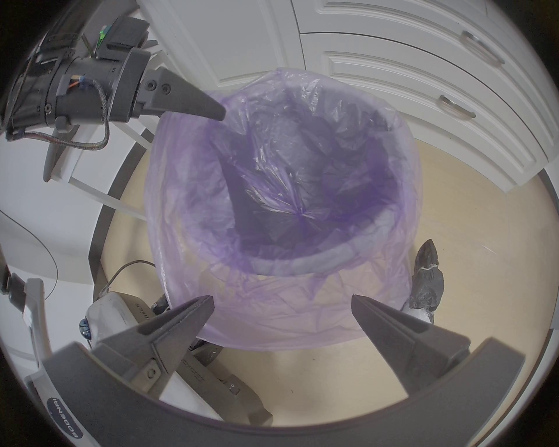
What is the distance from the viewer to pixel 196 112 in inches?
3.46

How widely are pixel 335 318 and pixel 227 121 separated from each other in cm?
39.0

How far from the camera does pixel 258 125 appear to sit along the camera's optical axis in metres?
0.19

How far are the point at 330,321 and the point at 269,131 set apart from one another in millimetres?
360

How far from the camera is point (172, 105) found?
0.229 feet

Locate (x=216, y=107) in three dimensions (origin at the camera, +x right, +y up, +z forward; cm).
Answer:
(-5.1, 9.4, 9.8)

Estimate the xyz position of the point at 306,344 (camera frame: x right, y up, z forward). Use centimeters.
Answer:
(5.9, -26.0, 26.9)

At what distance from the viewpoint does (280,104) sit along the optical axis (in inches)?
6.65

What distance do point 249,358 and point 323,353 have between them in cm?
17.6

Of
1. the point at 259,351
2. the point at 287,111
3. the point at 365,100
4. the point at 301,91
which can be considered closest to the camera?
the point at 365,100

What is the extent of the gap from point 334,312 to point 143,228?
750 mm

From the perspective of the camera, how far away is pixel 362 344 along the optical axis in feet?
0.79

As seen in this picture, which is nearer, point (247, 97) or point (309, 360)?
point (247, 97)

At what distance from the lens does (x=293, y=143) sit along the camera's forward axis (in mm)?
217

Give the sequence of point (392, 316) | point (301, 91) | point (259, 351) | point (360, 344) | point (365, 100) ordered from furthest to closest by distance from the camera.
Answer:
point (259, 351) → point (360, 344) → point (301, 91) → point (365, 100) → point (392, 316)

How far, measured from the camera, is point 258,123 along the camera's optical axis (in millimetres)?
191

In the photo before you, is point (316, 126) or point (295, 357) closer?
point (316, 126)

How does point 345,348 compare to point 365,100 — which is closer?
point 365,100

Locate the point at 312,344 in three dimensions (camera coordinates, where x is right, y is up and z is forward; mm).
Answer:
(72, -258, 267)

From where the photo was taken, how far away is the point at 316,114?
170mm

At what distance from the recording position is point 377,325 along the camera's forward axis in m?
0.06

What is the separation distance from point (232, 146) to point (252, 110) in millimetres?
59

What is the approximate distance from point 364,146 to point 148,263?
702mm
